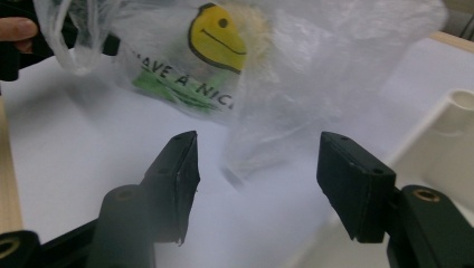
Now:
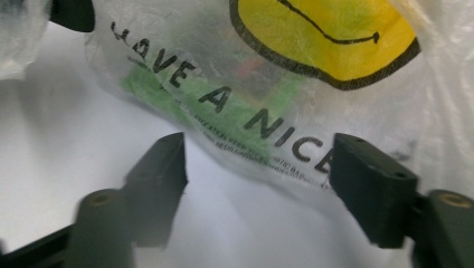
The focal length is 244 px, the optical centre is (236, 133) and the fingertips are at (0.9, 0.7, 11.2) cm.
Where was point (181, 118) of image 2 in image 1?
[167, 97]
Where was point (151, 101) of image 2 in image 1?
[150, 89]
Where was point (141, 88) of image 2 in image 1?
[145, 83]
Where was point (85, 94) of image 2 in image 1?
[108, 90]
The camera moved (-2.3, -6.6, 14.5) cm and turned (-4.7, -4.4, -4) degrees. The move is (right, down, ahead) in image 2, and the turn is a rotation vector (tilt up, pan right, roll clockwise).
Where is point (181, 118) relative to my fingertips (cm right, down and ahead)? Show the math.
In image 1: (167, 97)
Lens distortion: small
With the camera's turn undone = (167, 97) rotated by (4.7, 4.4, 4) degrees = (189, 73)
Parallax in y = 73 - 118 = -45 px
Pixels from centre = 73 - 133 = -60 px
Depth = (focal length × move down - pixels from centre × move ahead) / parallax = (244 × (-6.6) - (-60) × 14.5) / (-45) = (-1610.4 - (-870)) / (-45) = -740.4 / (-45) = 16.5 cm
Right of the camera = (x - centre x) × depth / focal length = (181 - 236) × 16.5 / 244 = -3.7 cm
Down from the camera = (y - centre y) × depth / focal length = (118 - 133) × 16.5 / 244 = -1.0 cm
Offset = (right, down, depth) - fingertips = (-3.7, -1.0, 16.5) - (0.9, 0.7, 11.2) = (-4.6, -1.7, 5.3) cm
Would closing now pinch that exact spot? no
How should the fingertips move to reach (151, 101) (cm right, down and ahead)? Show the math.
In image 1: (150, 89)
Lens distortion: small
With the camera's turn undone = (150, 89) rotated by (4.7, 4.4, 4) degrees = (173, 64)
Parallax in y = 64 - 101 = -37 px
Pixels from centre = 64 - 133 = -69 px
Depth = (focal length × move down - pixels from centre × move ahead) / parallax = (244 × (-6.6) - (-69) × 14.5) / (-37) = (-1610.4 - (-1000.5)) / (-37) = -609.9 / (-37) = 16.5 cm
Right of the camera = (x - centre x) × depth / focal length = (151 - 236) × 16.5 / 244 = -5.7 cm
Down from the camera = (y - centre y) × depth / focal length = (101 - 133) × 16.5 / 244 = -2.2 cm
Offset = (right, down, depth) - fingertips = (-5.7, -2.2, 16.5) - (0.9, 0.7, 11.2) = (-6.6, -2.9, 5.3) cm
Would closing now pinch that exact spot? no
